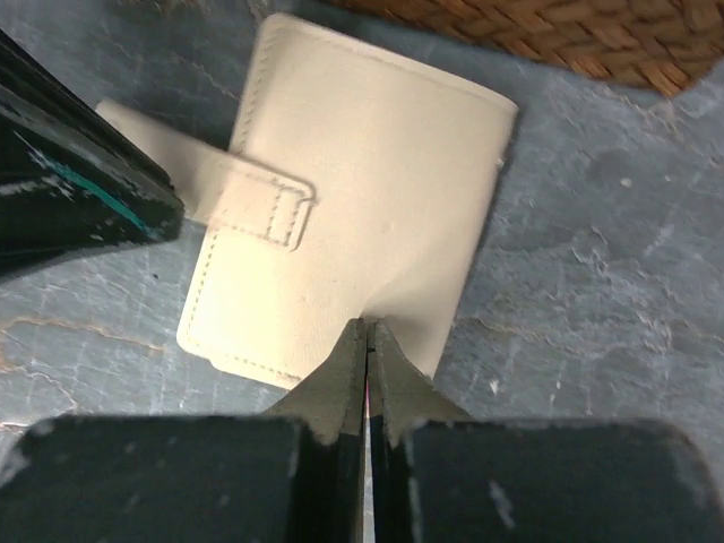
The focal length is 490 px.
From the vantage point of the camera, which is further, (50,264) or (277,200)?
(277,200)

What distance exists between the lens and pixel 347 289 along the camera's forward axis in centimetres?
15.0

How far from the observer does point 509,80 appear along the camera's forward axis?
0.146 m

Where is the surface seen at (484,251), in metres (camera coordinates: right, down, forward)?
(0.039, -0.006, 0.154)

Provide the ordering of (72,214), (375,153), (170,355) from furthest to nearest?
(170,355) → (375,153) → (72,214)

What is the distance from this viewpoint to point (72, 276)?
173 mm

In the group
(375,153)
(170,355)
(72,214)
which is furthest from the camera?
(170,355)

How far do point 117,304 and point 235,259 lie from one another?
0.055 m

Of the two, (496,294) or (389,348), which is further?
(496,294)

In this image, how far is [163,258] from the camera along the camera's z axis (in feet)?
0.551

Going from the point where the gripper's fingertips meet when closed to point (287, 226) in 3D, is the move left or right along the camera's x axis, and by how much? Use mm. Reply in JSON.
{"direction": "left", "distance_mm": 24}

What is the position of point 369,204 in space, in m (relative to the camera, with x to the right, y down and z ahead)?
(0.002, -0.020, 0.145)

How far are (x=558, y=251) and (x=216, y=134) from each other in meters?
0.115

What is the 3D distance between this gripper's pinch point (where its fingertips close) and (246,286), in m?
0.039

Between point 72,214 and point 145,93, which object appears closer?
point 72,214

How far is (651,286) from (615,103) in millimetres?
57

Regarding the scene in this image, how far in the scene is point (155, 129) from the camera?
0.473 feet

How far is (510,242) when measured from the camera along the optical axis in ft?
0.499

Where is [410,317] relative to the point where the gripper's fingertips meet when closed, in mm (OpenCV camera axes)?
(13, -3, 2)

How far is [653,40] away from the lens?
111mm

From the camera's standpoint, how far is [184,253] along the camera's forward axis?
0.167 metres

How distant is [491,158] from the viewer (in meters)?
0.143

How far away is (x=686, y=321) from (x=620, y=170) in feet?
0.169

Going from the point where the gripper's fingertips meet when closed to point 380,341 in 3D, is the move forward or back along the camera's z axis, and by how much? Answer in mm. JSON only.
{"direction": "back", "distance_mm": 29}

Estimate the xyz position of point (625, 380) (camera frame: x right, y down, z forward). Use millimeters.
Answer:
(84, 35, 153)

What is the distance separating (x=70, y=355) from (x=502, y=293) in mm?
153
